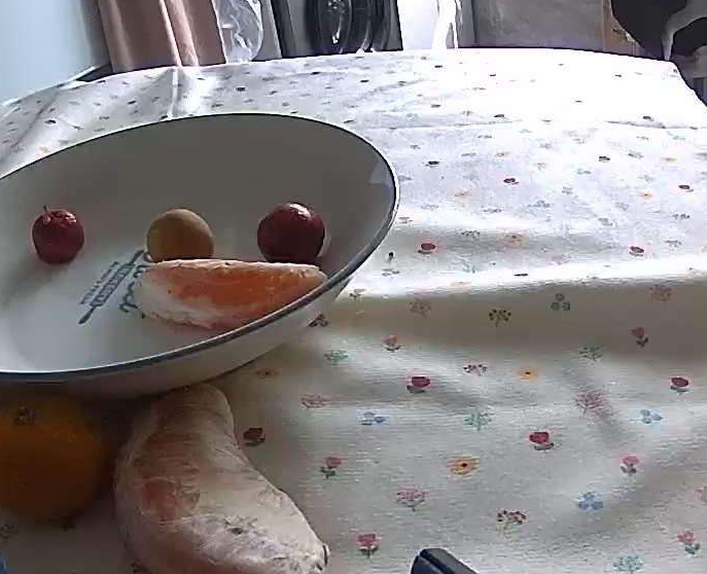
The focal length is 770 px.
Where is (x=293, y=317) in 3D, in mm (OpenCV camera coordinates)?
(-18, 9, 230)

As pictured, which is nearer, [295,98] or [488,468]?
[488,468]

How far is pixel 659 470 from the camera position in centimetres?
20.8

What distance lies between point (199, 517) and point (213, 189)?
20.2cm

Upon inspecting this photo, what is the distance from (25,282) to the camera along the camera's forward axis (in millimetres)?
322

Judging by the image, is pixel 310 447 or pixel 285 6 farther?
pixel 285 6

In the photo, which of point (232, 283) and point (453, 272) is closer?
point (232, 283)

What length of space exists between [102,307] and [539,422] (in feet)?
0.580

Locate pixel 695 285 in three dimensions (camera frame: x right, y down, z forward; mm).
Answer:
(127, -3, 265)

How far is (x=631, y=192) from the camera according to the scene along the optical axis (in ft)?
1.143

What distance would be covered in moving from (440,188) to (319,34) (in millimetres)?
1617

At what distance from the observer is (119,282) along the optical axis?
0.313 meters

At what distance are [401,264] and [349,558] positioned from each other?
14.4cm

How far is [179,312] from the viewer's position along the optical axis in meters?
0.270

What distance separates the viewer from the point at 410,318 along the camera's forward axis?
0.278m

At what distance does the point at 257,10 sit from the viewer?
1.625m

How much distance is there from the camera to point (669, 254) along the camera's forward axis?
30.3 centimetres

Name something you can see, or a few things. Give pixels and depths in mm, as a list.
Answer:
- floral tablecloth (596, 311): 266 mm
- smaller peeled segment (236, 293): 262 mm
- large peeled pomelo segment (215, 507): 190 mm
